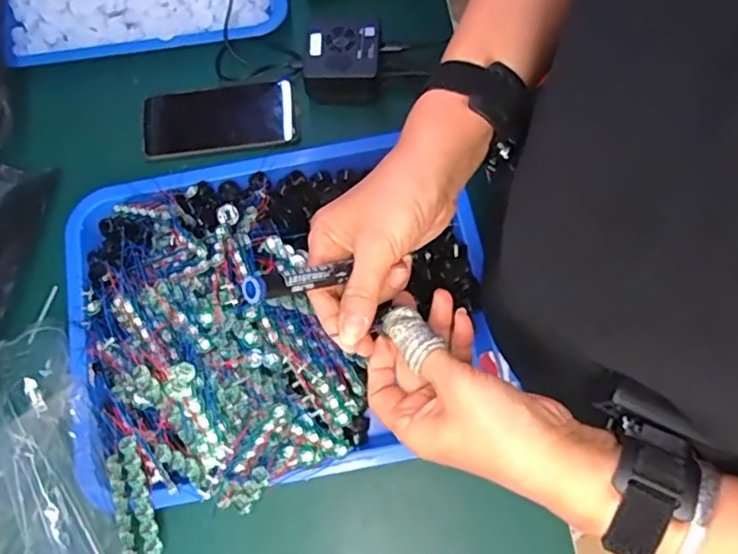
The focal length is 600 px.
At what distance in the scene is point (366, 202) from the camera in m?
0.364

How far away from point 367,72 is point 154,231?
0.262 m

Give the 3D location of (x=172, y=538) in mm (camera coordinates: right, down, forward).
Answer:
(-168, 222, 505)

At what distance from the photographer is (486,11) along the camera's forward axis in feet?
1.211

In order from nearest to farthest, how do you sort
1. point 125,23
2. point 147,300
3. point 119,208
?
1. point 147,300
2. point 119,208
3. point 125,23

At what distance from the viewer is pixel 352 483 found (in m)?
0.527

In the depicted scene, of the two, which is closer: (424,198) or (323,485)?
(424,198)

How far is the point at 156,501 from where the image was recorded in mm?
492

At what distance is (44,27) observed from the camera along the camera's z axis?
2.072 feet

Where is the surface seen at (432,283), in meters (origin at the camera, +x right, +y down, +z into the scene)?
(0.056, 0.005, 0.547)

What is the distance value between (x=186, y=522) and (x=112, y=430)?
10.1 cm

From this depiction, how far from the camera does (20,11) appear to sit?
2.062 feet

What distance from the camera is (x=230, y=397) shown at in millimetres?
470

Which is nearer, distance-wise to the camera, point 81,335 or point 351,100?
point 81,335

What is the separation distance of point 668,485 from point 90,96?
24.42 inches

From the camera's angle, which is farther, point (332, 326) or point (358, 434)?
point (358, 434)

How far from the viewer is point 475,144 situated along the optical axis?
379 millimetres

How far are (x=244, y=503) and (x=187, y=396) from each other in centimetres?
9.2

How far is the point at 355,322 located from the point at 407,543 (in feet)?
0.834

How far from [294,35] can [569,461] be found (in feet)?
1.720

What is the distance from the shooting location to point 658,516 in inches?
11.43

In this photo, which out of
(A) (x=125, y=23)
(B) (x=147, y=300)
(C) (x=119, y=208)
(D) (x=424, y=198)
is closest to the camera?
(D) (x=424, y=198)

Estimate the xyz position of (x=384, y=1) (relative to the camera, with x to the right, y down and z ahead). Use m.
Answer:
(0.017, -0.315, 0.675)
